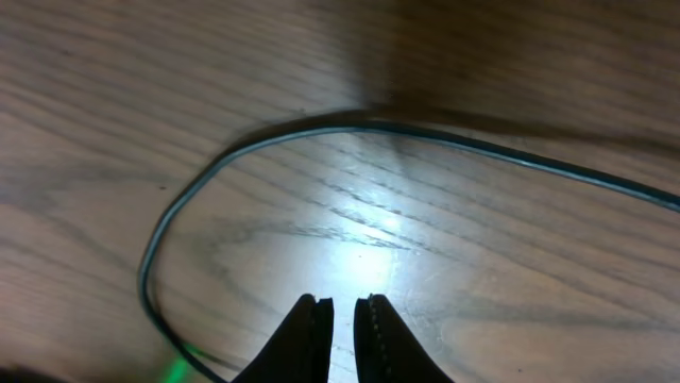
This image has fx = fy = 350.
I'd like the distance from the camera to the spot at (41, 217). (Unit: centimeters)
17.4 centimeters.
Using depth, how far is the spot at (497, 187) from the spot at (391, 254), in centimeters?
Approximately 5.1 centimeters.
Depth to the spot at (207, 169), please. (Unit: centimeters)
Looks like 14.5 centimeters.
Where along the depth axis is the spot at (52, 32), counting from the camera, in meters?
The spot at (52, 32) sits about 0.130 meters away.
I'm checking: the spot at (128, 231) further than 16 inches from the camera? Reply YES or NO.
NO
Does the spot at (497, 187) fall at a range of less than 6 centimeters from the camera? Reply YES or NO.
NO
